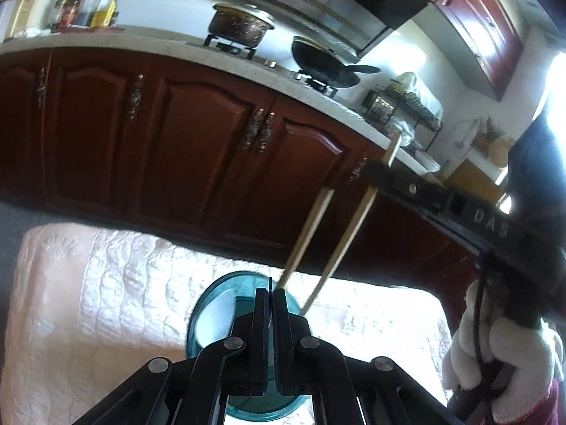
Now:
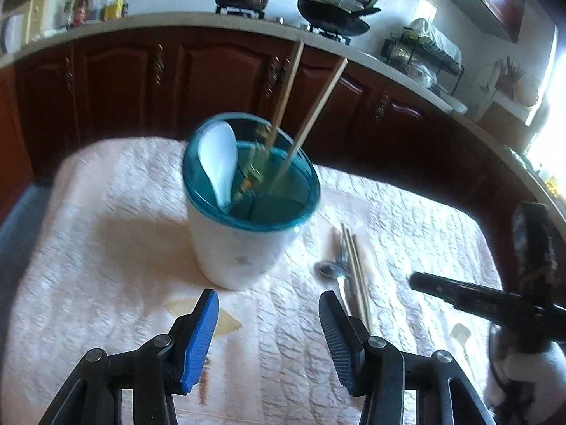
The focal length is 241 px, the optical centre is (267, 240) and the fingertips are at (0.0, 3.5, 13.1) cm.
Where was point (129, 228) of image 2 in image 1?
[112, 354]
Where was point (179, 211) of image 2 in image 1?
[163, 334]
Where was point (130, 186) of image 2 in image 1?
[105, 301]
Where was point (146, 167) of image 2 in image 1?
[121, 279]
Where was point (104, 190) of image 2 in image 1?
[77, 304]
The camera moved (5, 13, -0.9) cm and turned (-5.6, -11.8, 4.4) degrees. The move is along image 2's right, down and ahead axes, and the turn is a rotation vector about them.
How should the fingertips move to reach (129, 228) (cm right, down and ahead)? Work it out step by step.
In image 1: (112, 354)
Lens distortion: too large to triangulate
Depth by eye ≈ 25.2 cm
Right of the camera ≈ -16.4 cm
Down from the camera ≈ -1.4 cm
Offset = (right, down, depth) − fingertips = (-16.4, -1.4, 25.2) − (0.0, 3.5, 13.1) = (-16.4, -4.9, 12.1) cm
Would closing now pinch that exact spot? no
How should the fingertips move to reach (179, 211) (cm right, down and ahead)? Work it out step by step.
In image 1: (163, 334)
Lens distortion: too large to triangulate
Depth by eye ≈ 28.8 cm
Right of the camera ≈ -11.1 cm
Down from the camera ≈ -3.7 cm
Offset = (right, down, depth) − fingertips = (-11.1, -3.7, 28.8) − (0.0, 3.5, 13.1) = (-11.1, -7.2, 15.7) cm
Would closing now pinch that exact spot? no
